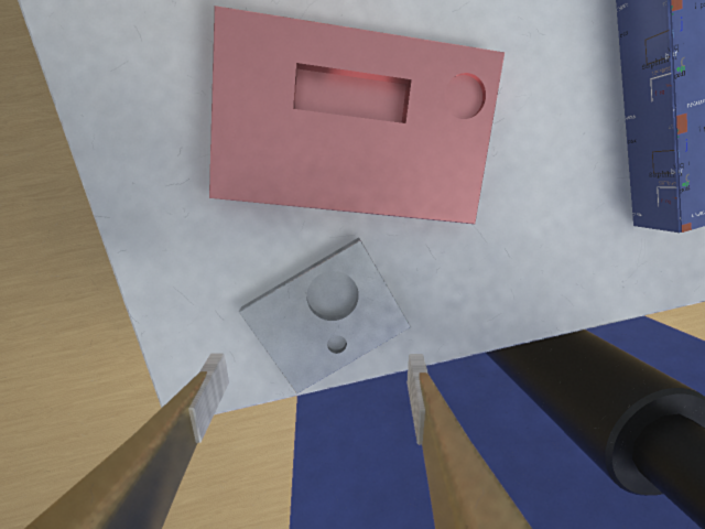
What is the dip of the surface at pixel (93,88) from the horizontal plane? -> 0 degrees
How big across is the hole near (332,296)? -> 1.3 inches
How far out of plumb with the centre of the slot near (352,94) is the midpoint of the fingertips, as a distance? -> 4.9 inches
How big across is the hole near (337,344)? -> 0.5 inches
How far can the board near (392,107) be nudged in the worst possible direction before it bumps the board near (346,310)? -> 0.6 inches
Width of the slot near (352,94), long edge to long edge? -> 0.9 inches
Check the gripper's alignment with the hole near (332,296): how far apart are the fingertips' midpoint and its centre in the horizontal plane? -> 0.5 inches
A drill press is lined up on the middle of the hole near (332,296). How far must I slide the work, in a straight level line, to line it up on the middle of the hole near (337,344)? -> 1.3 inches
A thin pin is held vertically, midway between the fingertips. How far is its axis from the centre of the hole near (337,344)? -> 1.1 inches
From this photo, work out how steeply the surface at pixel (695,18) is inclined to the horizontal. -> 0 degrees
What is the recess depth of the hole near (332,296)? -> 0.3 inches
